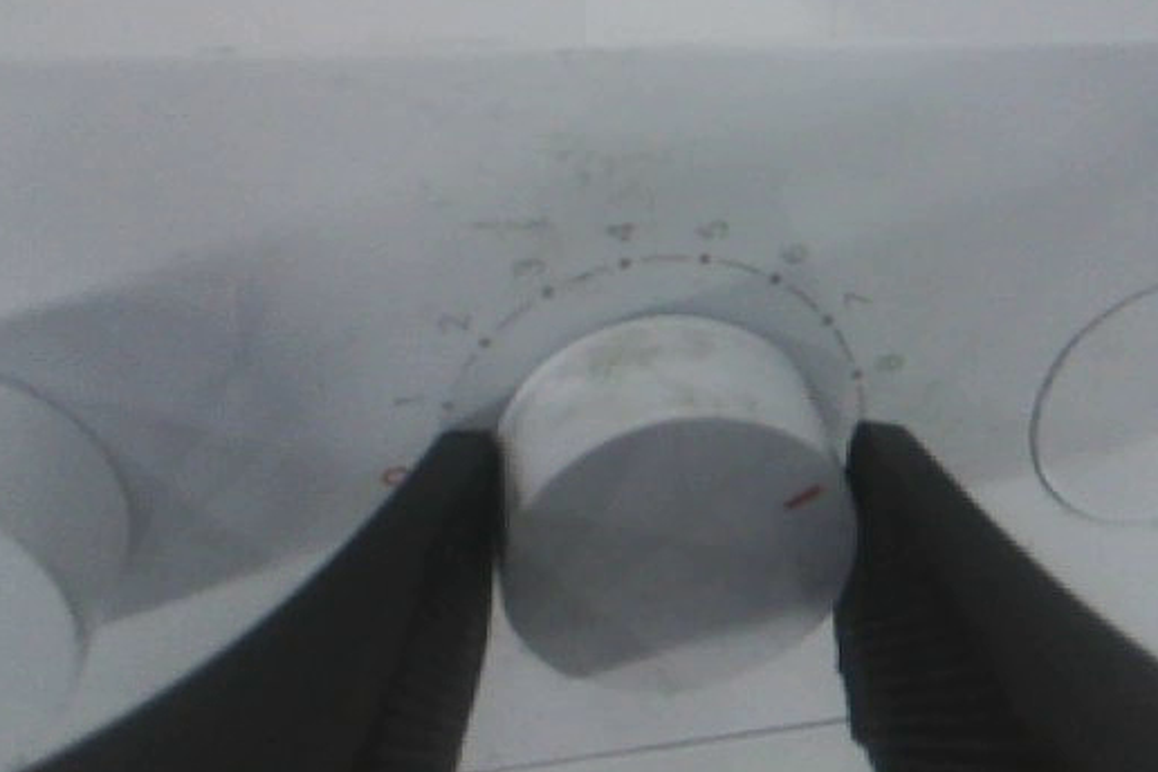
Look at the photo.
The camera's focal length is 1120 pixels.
Can you see a round white knob? Answer: yep
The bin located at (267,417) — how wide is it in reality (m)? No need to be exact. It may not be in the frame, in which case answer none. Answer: none
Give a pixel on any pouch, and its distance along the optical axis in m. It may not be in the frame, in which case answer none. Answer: none
